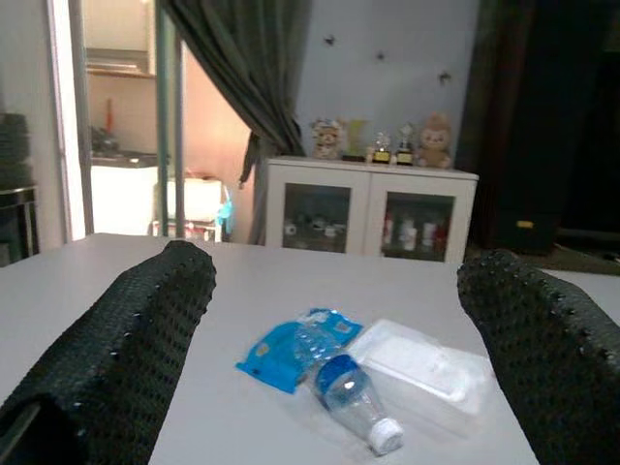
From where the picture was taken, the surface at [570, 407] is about 6.7 centimeters away.
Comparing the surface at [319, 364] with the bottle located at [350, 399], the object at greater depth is the surface at [319, 364].
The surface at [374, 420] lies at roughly 32.9 centimeters from the camera.
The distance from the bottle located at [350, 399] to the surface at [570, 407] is 30.9 centimeters.
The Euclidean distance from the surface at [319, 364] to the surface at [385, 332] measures 11.0 centimeters.
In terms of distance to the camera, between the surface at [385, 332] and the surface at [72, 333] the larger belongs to the surface at [385, 332].
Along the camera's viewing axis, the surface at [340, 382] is 36.4 centimeters out.
